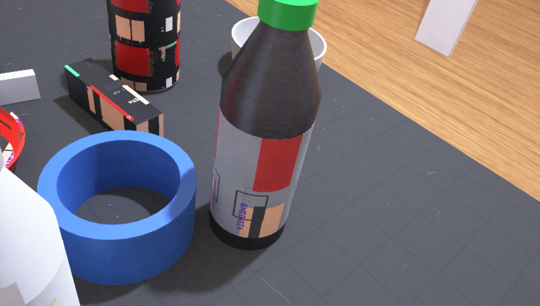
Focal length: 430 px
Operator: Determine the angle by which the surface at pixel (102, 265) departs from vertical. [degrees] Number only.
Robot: 0
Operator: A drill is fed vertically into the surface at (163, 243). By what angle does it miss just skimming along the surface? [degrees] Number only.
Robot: 0
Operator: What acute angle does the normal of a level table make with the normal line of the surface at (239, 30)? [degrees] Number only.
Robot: 85
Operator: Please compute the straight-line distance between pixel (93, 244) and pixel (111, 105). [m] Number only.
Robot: 0.144
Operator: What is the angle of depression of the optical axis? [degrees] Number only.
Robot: 41
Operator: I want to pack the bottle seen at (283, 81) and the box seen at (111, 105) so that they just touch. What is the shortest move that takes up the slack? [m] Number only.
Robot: 0.077
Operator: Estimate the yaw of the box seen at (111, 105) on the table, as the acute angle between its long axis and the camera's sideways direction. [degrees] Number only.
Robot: 41
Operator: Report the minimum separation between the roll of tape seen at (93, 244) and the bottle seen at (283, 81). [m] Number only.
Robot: 0.011
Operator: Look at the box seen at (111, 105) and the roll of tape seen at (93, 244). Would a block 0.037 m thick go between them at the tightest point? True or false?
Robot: False
